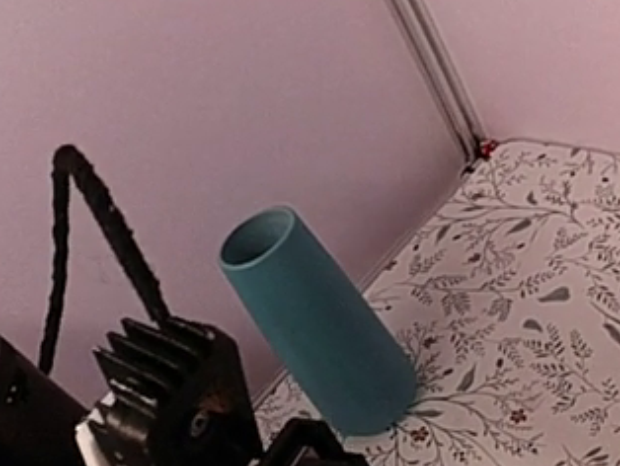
Operator: Depth reading at the point at <285, 397>? (in cm) Reply in plain English.
Robot: From where the picture was taken, the point at <285, 397> is about 69.3 cm away.
Operator: How far away does the point at <10, 233> sit from the point where this was shot? (in cm) Reply in plain English.
Robot: From the lens, the point at <10, 233> is about 59.6 cm away.
Operator: Find the depth of the point at <291, 125>. (in cm) Reply in plain English.
Robot: The point at <291, 125> has a depth from the camera of 74.4 cm.
Operator: Check if the point at <338, 429> is closer to camera than the point at <372, 186>. Reply YES or NO.
Robot: YES
Operator: How far back from the lens is the point at <265, 362>? (in cm) Reply in plain English.
Robot: The camera is separated from the point at <265, 362> by 77.3 cm.
